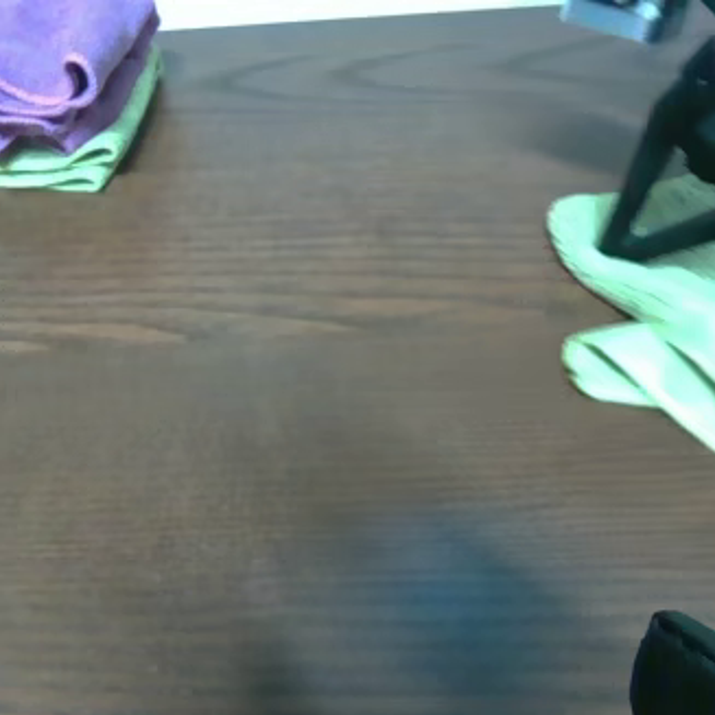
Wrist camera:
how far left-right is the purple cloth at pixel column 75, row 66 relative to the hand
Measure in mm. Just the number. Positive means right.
-115

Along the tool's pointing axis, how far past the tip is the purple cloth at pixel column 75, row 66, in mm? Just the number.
328

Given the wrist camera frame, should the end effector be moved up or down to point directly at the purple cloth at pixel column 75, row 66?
up

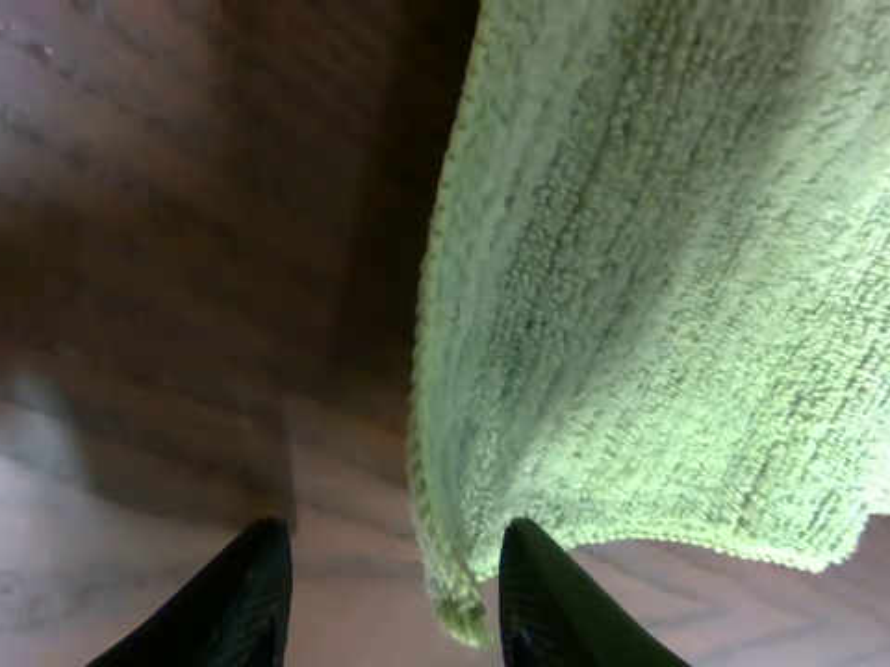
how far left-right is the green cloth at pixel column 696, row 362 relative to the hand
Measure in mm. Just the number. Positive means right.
57

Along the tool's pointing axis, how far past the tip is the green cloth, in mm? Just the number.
26

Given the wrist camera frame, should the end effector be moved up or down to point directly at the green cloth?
up

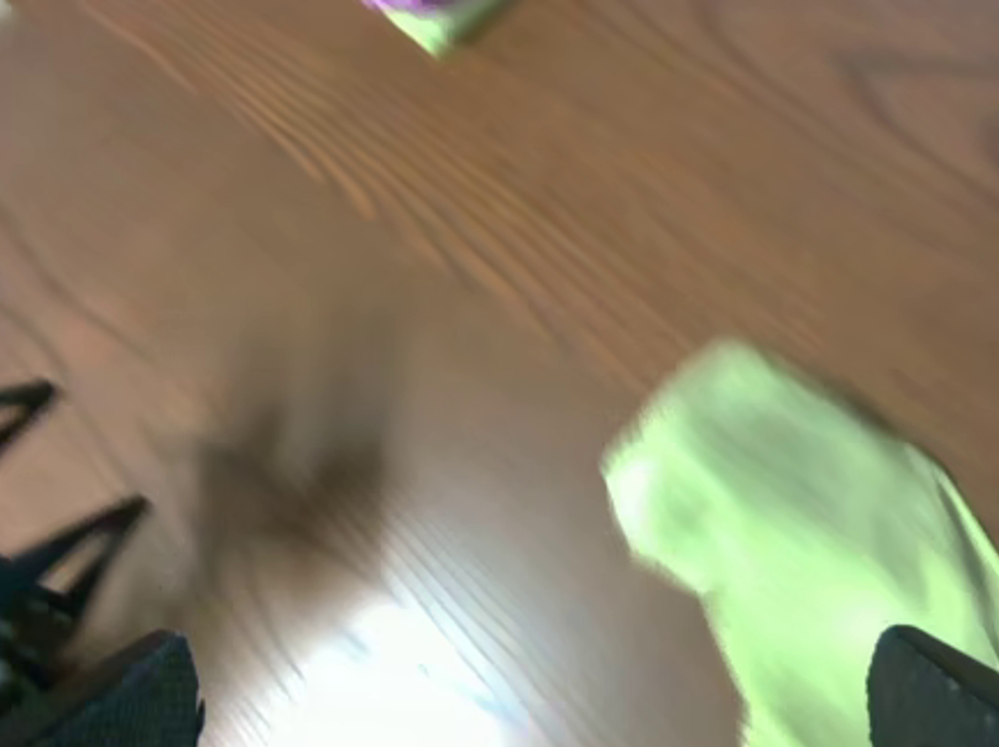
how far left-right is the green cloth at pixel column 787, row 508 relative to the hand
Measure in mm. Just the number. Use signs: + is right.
140

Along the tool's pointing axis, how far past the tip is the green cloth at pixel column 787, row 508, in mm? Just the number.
271

